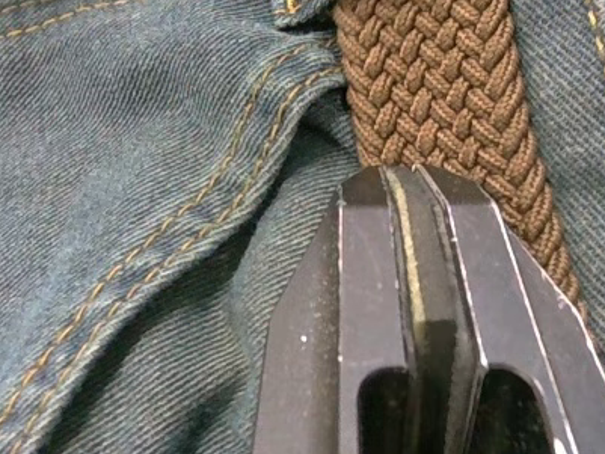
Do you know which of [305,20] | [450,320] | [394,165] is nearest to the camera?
[450,320]

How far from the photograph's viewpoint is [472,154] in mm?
83

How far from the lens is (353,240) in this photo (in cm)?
6.7

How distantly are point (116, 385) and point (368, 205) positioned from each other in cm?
4.7

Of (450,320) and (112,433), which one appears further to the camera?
(112,433)

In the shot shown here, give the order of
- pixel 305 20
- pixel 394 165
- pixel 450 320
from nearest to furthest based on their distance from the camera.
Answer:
1. pixel 450 320
2. pixel 394 165
3. pixel 305 20

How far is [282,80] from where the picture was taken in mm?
98

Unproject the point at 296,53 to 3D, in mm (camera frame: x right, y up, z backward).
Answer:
(-1, 30, -100)

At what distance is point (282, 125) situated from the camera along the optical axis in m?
0.097

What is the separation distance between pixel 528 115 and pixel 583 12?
1.8 cm

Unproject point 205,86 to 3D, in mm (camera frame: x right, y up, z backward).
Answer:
(-17, 25, -104)

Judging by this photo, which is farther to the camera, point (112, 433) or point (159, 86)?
point (159, 86)

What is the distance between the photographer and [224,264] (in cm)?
9.9

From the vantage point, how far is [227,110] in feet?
0.336

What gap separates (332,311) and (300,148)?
0.151 feet

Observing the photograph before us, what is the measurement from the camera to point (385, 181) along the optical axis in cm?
7.8

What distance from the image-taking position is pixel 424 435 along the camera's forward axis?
6.4cm

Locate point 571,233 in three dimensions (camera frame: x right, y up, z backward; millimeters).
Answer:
(40, -1, -86)

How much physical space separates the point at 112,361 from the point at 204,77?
0.049 meters

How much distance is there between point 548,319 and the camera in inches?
2.35

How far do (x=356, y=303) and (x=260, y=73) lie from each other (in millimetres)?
53

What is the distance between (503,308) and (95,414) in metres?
0.060

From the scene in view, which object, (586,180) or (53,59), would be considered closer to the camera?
(586,180)
